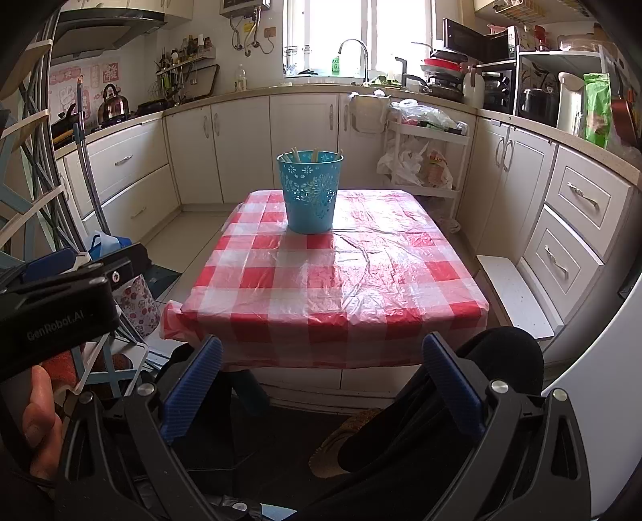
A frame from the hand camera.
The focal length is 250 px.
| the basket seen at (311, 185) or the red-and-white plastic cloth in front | The red-and-white plastic cloth |
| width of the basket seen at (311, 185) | 10.9 centimetres |
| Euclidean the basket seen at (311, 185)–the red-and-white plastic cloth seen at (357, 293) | 22.6 centimetres |
